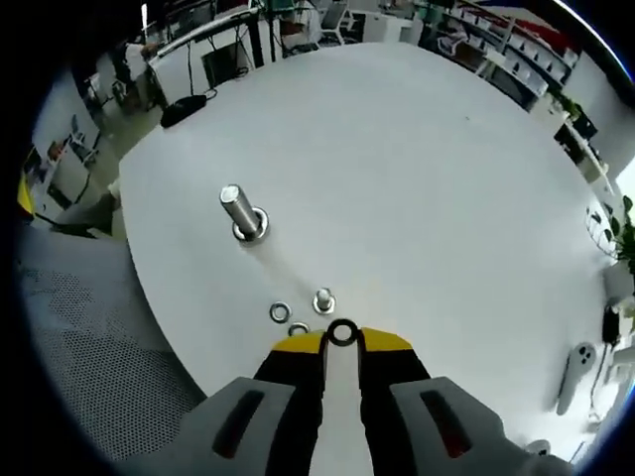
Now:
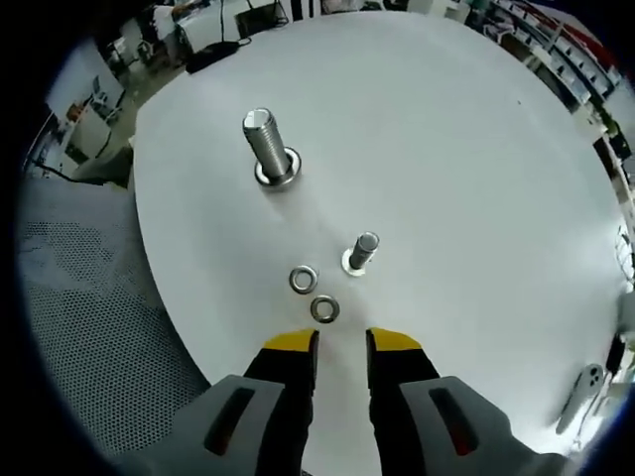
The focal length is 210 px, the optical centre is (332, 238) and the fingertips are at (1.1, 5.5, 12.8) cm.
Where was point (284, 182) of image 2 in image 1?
[257, 237]
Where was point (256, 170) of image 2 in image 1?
[233, 229]
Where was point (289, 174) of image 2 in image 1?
[260, 229]
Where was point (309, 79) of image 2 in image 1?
[270, 133]
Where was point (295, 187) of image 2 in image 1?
[266, 239]
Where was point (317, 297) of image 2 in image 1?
[293, 325]
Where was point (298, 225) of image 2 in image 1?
[272, 270]
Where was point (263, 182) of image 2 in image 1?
[240, 238]
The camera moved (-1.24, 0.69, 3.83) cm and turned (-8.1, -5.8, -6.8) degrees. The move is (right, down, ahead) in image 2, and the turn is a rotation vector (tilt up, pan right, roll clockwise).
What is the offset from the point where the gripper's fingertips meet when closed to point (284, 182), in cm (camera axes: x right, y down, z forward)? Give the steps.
In image 1: (257, 237)
Lens distortion: too large to triangulate
Depth ≈ 14.6 cm
Right of the camera ≈ -3.5 cm
Down from the camera ≈ -4.0 cm
From the fingertips = (right, down, depth) − fingertips = (-3.5, -4.0, 14.6) − (1.1, 5.5, 12.8) = (-4.6, -9.5, 1.8) cm
If I closed now, would that point be between the fingertips? no
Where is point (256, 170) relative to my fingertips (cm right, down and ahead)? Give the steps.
In image 1: (233, 229)
Lens distortion: too large to triangulate
Depth ≈ 15.1 cm
Right of the camera ≈ -6.0 cm
Down from the camera ≈ -5.4 cm
From the fingertips = (right, down, depth) − fingertips = (-6.0, -5.4, 15.1) − (1.1, 5.5, 12.8) = (-7.1, -10.9, 2.3) cm
If I closed now, would that point be between the fingertips? no
